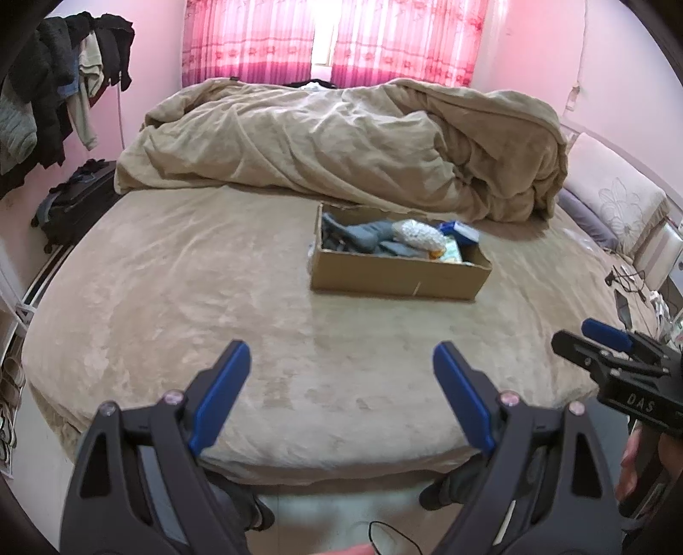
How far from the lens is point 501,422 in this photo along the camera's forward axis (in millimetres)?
65

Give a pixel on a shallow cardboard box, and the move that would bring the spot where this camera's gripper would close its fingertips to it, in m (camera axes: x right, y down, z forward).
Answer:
(397, 278), offset (0.075, -0.032, 0.203)

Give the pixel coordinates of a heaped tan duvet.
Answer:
(342,141)

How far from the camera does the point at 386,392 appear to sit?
0.264 meters

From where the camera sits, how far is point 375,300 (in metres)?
0.350

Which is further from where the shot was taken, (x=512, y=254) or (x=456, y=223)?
(x=512, y=254)

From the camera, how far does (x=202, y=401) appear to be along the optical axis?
7.1 cm

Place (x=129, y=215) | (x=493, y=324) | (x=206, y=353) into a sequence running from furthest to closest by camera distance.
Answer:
(x=129, y=215)
(x=493, y=324)
(x=206, y=353)

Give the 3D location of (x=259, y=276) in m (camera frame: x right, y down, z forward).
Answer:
(-0.112, 0.000, 0.354)

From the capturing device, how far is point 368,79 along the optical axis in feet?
6.942

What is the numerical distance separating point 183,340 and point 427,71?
3072 mm

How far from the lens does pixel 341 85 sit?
84.42 inches

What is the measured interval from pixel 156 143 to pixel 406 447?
77.5 cm

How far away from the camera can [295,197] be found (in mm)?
539

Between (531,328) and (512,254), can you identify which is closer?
(531,328)

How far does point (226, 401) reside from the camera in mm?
86

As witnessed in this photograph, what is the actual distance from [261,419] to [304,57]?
9.379 ft

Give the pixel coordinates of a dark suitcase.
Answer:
(73, 205)

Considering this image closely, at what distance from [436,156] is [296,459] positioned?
23.10 inches

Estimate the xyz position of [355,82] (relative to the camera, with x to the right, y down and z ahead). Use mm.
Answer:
(161, -1960, 2130)
